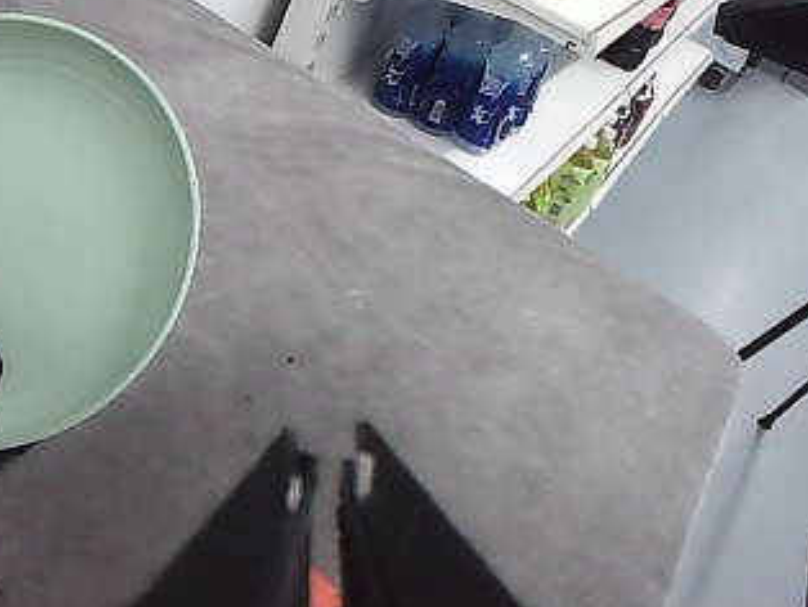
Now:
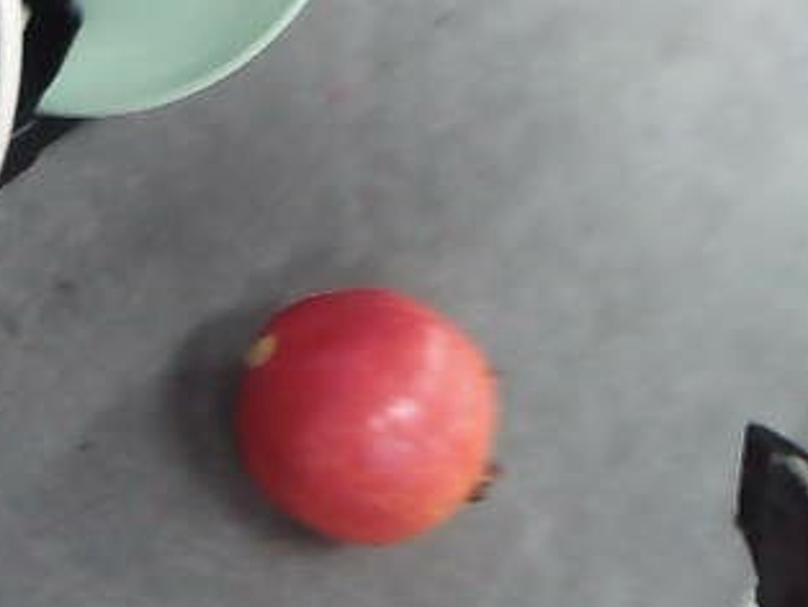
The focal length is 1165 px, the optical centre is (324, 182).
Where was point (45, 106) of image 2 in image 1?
out of view
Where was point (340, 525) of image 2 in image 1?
out of view
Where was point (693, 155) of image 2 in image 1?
[508, 445]
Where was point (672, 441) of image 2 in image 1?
out of view
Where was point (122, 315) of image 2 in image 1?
out of view
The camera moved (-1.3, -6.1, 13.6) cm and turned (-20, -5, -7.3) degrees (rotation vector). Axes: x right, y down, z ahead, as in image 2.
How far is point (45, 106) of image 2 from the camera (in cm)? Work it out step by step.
In image 1: out of view, so can't triangulate
Depth ≈ 40.1 cm
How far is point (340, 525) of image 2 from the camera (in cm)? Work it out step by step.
In image 1: out of view, so can't triangulate
Depth ≈ 35.5 cm
